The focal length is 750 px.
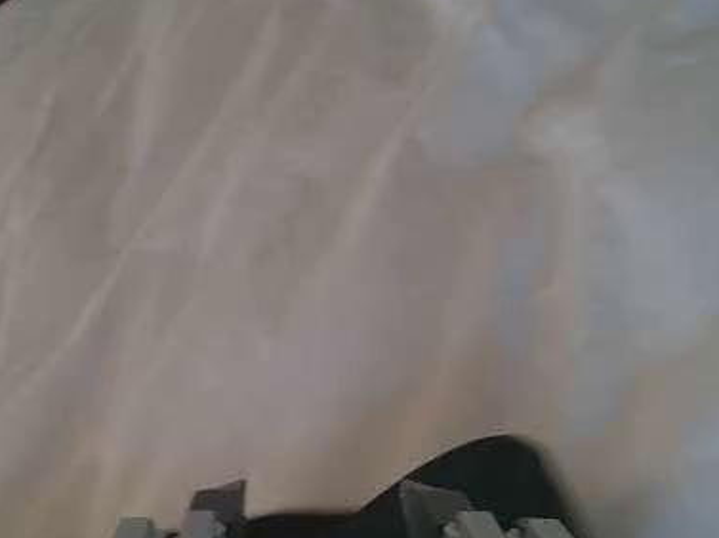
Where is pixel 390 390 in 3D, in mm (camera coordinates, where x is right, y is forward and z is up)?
(14, 349, -57)

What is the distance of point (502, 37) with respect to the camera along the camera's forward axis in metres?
0.528

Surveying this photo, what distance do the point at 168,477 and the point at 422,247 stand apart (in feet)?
0.594

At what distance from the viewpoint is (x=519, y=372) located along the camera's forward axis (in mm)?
339

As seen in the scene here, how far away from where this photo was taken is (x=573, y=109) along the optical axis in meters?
0.452

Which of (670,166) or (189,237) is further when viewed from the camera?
(189,237)

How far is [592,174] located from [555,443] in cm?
16.2

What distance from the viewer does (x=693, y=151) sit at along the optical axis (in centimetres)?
39.3

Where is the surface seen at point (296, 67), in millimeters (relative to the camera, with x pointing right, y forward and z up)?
(-53, 624, 163)

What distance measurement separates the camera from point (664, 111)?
421mm

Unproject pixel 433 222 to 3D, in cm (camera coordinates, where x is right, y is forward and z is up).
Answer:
(4.0, 42.5, 2.5)

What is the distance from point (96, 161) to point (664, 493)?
52.1 cm

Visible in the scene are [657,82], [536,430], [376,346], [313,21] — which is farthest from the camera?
[313,21]

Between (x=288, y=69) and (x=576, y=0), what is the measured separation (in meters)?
0.226

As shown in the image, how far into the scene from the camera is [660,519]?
0.901 ft

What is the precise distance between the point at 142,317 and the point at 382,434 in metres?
0.196

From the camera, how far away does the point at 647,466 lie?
0.291 metres

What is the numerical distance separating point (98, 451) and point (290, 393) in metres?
0.113

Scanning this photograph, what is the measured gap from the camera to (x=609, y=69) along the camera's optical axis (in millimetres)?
464

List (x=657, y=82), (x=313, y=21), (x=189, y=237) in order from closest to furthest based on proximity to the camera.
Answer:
(x=657, y=82)
(x=189, y=237)
(x=313, y=21)

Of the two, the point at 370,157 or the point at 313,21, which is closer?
the point at 370,157

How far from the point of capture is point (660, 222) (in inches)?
14.55

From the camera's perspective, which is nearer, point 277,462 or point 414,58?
point 277,462
